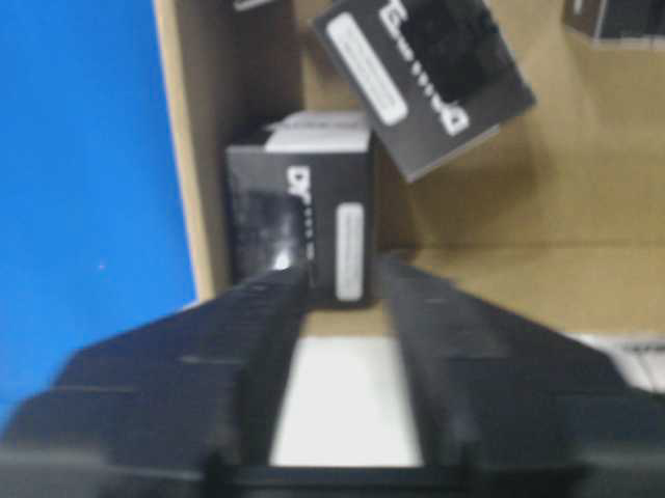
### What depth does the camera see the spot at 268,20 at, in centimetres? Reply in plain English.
The range from the camera to the spot at 268,20 is 25.5 cm.

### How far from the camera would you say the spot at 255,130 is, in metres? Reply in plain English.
The spot at 255,130 sits 0.247 m from the camera.

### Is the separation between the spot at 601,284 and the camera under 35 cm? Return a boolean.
True

